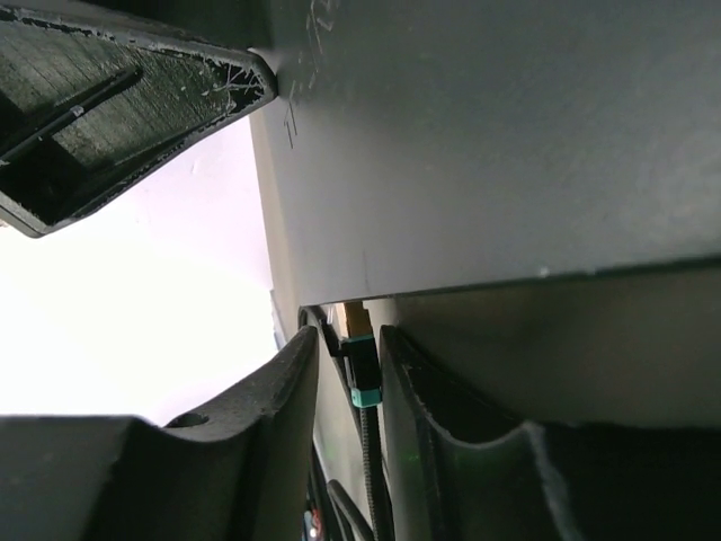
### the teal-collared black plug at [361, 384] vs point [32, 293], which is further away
Point [32, 293]

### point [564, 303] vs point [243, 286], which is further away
Point [243, 286]

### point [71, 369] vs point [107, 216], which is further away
Point [71, 369]

